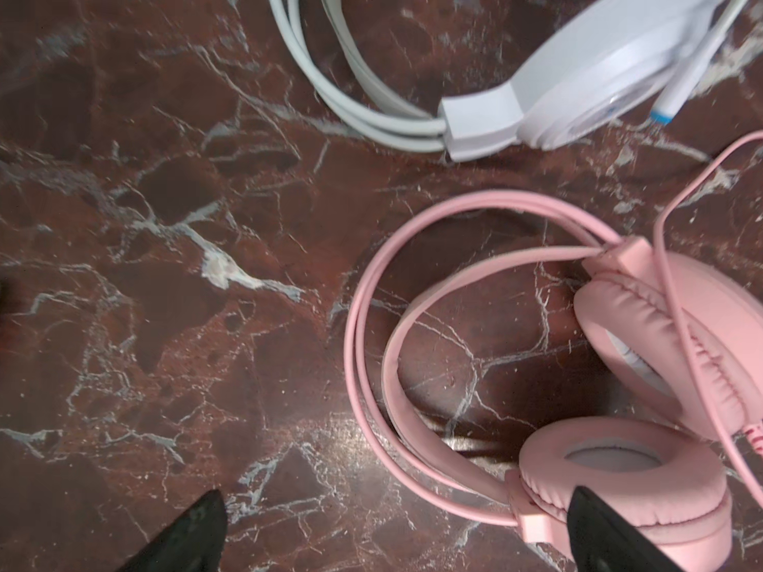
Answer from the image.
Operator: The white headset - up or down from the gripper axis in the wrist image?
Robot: Up.
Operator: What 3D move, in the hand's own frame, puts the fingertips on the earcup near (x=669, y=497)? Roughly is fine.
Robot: 13 centimeters right, 6 centimeters down, 4 centimeters forward.
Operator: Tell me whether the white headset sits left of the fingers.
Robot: No.
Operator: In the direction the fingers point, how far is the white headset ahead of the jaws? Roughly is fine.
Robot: Approx. 11 centimeters.
